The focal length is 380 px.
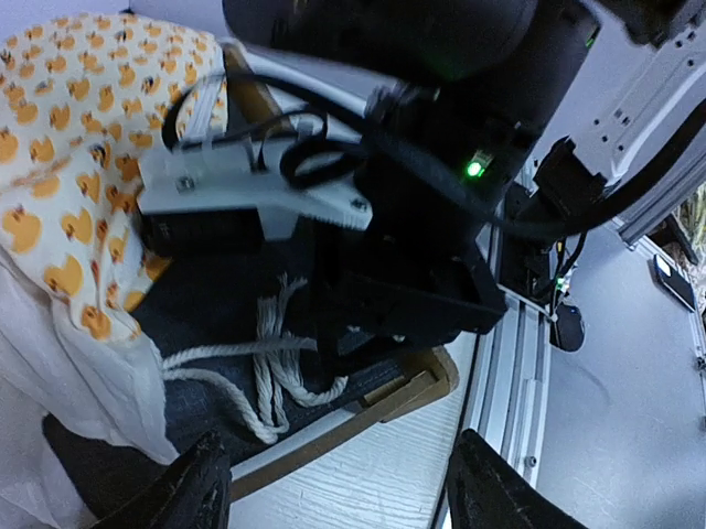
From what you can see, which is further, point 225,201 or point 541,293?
point 541,293

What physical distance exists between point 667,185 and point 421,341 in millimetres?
621

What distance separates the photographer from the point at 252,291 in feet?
0.780

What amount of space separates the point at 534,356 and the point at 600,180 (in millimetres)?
192

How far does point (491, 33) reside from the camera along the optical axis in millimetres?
68

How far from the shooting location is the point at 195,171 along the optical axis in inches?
5.15

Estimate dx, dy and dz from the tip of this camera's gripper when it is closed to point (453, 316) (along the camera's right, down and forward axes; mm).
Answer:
(41, -32, 39)

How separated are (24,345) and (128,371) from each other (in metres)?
0.046

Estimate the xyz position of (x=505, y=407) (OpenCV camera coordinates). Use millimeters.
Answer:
(149, 137, 308)

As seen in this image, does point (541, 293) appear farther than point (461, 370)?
Yes

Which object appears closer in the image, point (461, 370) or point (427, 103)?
point (427, 103)

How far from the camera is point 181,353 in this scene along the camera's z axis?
7.94 inches

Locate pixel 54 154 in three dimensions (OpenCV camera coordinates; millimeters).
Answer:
(-153, -55, 153)

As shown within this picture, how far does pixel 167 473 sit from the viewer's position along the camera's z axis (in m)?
0.067

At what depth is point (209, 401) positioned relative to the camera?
19.1 cm

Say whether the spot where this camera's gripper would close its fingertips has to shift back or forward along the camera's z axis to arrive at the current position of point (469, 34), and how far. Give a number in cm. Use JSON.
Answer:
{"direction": "back", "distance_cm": 2.7}

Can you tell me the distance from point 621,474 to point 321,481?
340mm

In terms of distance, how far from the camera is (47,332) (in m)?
0.115

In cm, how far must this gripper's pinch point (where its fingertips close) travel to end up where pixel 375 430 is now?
20.4

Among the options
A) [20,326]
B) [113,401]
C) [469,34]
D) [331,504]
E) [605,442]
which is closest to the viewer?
[469,34]

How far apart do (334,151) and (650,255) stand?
0.742 meters

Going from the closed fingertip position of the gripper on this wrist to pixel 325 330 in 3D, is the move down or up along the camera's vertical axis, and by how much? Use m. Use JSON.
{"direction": "up", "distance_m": 0.022}

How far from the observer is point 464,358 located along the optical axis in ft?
1.110

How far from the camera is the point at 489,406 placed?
1.003 feet

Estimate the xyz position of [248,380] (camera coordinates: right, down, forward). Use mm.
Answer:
(-55, 70, 204)

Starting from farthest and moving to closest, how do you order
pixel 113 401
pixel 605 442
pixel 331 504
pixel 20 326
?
pixel 605 442 → pixel 331 504 → pixel 113 401 → pixel 20 326

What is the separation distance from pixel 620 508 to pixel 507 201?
409mm
